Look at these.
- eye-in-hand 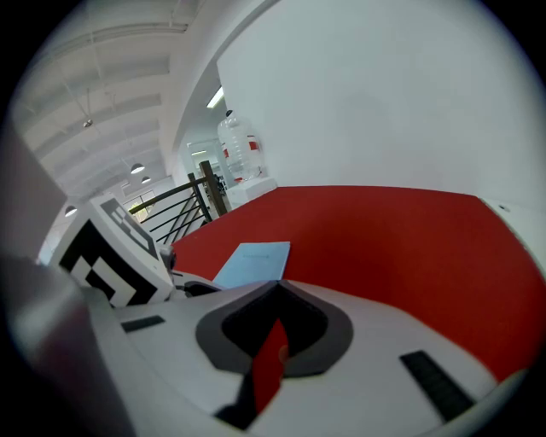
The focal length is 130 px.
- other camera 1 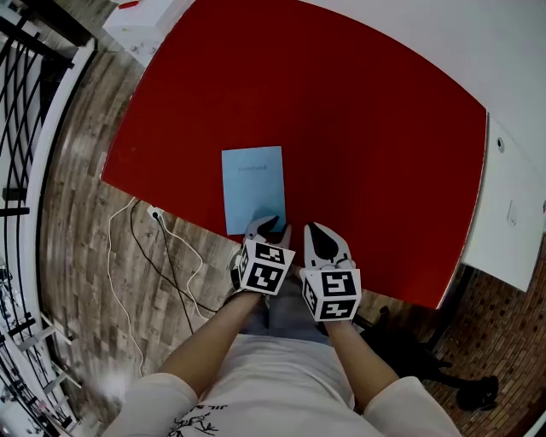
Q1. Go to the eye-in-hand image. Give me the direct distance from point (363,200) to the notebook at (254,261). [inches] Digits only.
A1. 17.5

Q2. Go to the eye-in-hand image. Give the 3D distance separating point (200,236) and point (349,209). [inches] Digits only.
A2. 23.1

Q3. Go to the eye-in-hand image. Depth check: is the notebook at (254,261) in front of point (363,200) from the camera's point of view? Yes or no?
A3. yes

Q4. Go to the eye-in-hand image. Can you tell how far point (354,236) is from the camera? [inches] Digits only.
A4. 11.1

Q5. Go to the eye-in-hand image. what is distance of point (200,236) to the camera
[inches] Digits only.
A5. 19.6

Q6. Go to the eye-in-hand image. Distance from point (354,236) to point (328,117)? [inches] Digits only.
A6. 23.4

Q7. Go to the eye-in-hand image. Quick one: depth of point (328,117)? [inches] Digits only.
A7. 20.3

